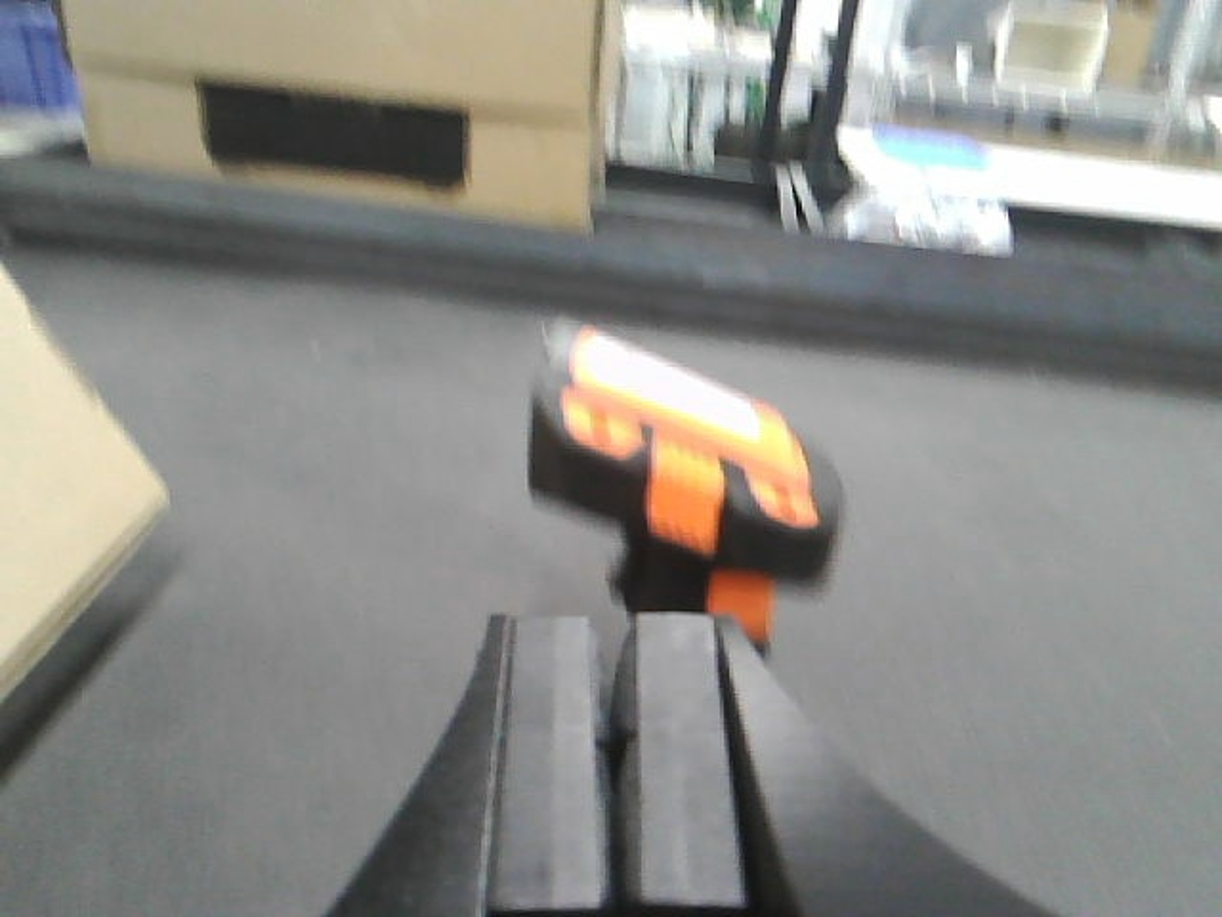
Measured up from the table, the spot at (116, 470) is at 2.8 inches.
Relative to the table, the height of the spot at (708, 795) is 8.6 inches.
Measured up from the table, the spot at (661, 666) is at 8.5 inches.
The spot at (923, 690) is 0.0 inches above the table.
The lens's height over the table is 11.3 inches.
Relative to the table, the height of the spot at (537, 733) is 8.6 inches.
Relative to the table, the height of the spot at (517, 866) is 8.7 inches.
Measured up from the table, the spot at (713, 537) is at 5.6 inches.
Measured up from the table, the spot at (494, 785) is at 8.6 inches.
